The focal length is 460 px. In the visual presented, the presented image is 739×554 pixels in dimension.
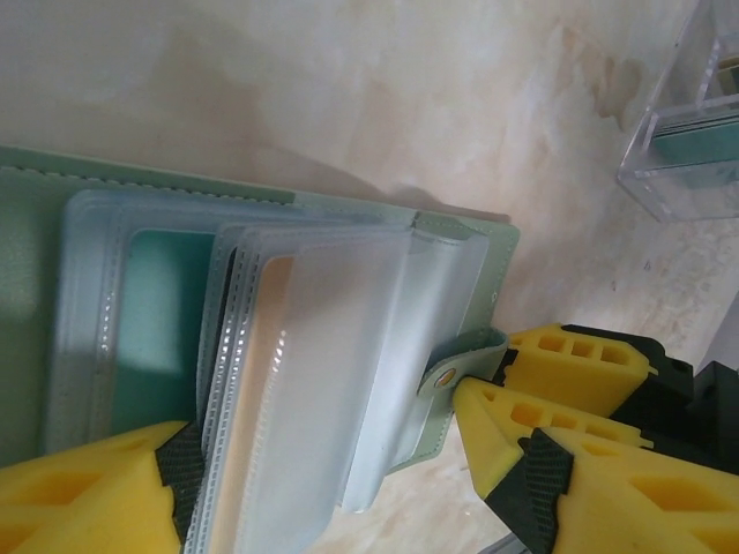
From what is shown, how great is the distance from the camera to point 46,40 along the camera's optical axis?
0.070m

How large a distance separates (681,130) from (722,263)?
354 millimetres

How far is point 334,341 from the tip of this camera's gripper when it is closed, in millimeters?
31

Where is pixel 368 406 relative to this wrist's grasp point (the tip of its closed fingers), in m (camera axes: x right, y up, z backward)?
(0.001, -0.006, -0.051)

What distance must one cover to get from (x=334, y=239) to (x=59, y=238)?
5.4cm

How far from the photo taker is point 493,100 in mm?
143

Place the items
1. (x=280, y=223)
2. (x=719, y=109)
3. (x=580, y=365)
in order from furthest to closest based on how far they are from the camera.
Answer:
(x=719, y=109)
(x=580, y=365)
(x=280, y=223)

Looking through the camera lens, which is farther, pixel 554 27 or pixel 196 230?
pixel 554 27

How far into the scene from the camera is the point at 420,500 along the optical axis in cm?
21.6

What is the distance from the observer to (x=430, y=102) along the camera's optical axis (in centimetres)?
12.6

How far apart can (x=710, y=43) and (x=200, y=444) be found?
27.7 cm

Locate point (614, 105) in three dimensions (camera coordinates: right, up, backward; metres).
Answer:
(0.109, 0.076, -0.194)

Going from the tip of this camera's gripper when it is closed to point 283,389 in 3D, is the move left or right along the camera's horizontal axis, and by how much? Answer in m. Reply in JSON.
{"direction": "left", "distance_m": 0.020}

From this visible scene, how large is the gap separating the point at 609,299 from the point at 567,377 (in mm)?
127

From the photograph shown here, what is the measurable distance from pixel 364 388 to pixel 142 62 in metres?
0.099

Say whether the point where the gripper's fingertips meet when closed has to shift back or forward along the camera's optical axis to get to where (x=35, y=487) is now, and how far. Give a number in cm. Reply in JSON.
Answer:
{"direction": "back", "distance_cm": 2.5}

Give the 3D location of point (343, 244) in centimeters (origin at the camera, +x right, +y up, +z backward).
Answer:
(-0.4, 0.9, -11.0)

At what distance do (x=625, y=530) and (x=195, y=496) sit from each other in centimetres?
7.7

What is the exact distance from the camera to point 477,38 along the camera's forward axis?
12.8 cm

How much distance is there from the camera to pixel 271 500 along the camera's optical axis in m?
0.121

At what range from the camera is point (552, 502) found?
0.276ft

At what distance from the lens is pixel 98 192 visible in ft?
0.260

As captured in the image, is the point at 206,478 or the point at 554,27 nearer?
the point at 206,478

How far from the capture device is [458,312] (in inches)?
6.41

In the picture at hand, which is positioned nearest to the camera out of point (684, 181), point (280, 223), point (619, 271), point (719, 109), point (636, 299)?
point (280, 223)

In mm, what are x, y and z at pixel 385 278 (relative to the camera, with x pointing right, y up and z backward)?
(6, 1, -127)
